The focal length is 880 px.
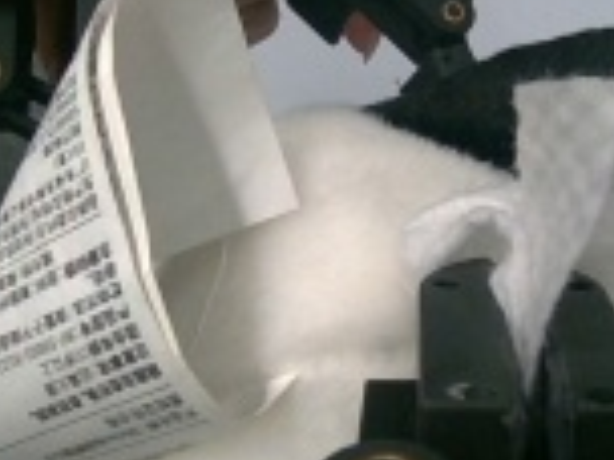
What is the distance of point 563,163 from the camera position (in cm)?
9.3

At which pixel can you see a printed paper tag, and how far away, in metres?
[107,268], 0.126 metres

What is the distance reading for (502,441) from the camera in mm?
73

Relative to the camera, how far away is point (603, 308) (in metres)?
0.092

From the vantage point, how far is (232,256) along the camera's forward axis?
0.140 meters

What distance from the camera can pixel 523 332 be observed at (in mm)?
90

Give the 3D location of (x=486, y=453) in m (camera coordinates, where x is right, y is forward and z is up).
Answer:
(0.015, 0.073, -0.019)

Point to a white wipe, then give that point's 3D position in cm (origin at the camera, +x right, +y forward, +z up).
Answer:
(571, 167), at (2.9, 9.3, 0.7)

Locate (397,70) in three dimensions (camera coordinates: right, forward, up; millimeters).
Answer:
(50, 469, 85)

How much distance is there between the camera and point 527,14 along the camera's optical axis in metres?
0.477

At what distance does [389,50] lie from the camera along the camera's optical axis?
0.481 metres

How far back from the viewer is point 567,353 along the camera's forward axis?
8.2 centimetres
